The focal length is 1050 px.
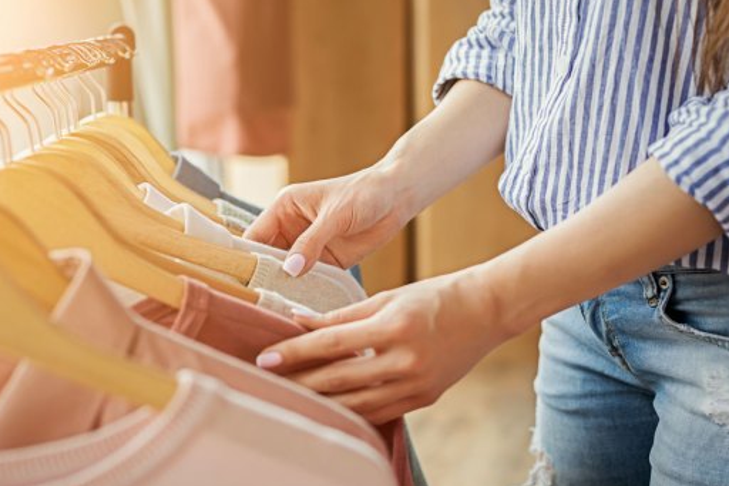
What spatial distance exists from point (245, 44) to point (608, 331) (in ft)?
5.42

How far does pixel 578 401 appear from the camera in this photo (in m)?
1.15

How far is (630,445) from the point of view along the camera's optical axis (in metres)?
1.15

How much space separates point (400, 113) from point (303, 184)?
2458 mm

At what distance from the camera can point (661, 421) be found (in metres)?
1.04

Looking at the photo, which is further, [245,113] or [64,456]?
[245,113]

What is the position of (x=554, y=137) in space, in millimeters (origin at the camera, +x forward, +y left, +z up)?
(1022, -184, 102)

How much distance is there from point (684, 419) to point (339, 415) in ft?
1.40

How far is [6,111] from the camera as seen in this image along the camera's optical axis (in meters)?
2.17

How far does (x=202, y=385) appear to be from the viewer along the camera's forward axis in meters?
0.60

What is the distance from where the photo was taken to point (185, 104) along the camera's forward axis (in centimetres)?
248

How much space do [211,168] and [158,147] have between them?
151 centimetres

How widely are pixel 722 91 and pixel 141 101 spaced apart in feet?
5.94

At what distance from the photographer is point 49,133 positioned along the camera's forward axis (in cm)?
243

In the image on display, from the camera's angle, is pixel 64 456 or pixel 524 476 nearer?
pixel 64 456

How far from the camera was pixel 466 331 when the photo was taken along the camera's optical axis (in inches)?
31.8

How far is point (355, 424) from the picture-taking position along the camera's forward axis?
28.1 inches

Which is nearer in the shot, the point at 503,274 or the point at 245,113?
the point at 503,274

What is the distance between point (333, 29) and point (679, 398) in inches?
101

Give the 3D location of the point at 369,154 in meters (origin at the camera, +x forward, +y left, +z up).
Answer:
(3.52, -0.02, 0.30)

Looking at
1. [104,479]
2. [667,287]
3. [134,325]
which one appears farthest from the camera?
[667,287]

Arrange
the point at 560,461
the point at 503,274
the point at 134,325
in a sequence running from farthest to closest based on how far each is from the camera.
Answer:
the point at 560,461, the point at 503,274, the point at 134,325

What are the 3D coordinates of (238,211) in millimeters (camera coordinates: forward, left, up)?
(1198, 144, 36)
